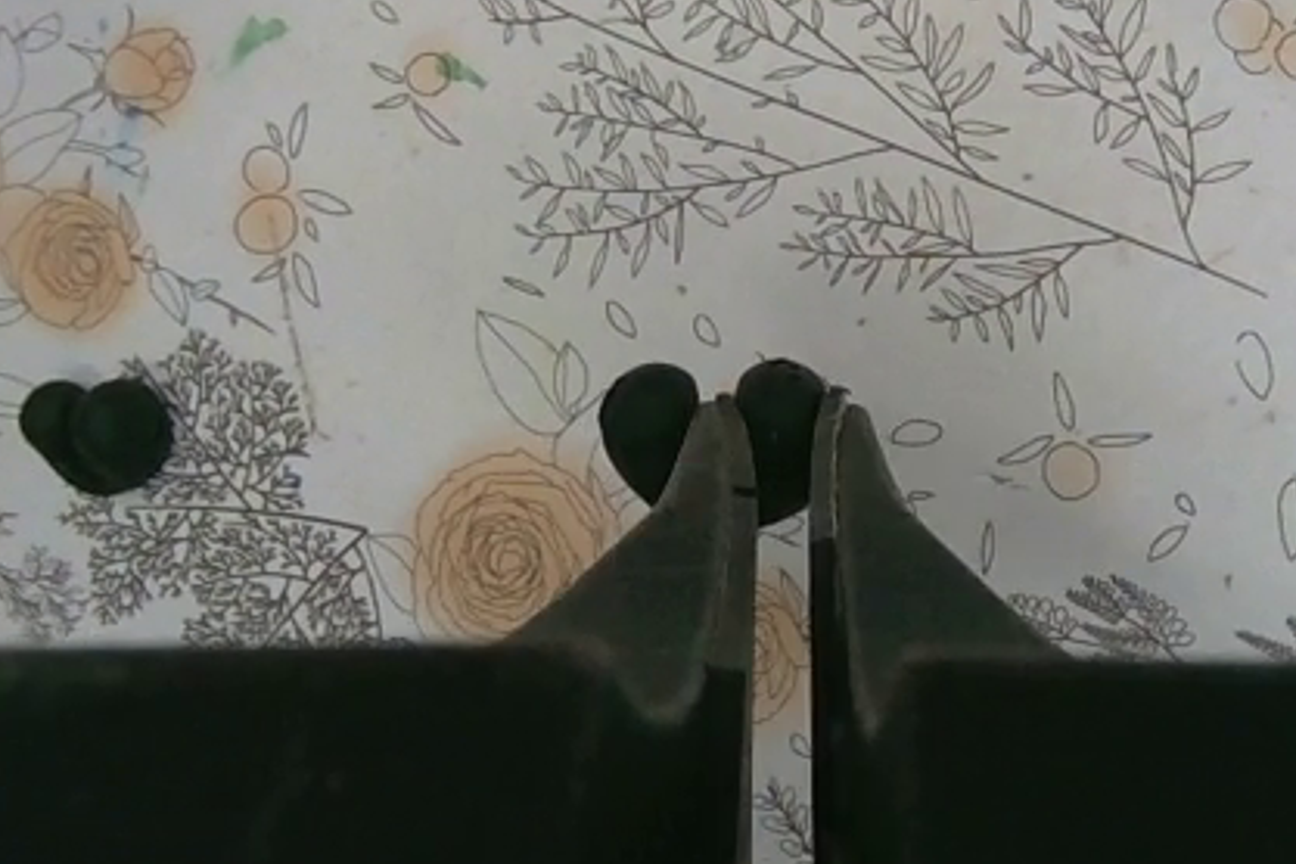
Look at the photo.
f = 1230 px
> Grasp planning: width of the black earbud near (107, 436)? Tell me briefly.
A grasp on the black earbud near (107, 436) requires a jaw opening of about 0.025 meters.
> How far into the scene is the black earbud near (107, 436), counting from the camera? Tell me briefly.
The estimated depth of the black earbud near (107, 436) from the camera is 0.217 meters.
